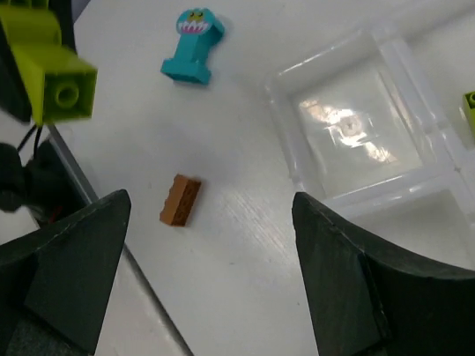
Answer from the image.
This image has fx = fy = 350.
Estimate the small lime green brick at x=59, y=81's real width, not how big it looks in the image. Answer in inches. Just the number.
1.5

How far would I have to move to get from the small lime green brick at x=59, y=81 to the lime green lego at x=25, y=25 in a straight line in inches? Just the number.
1.7

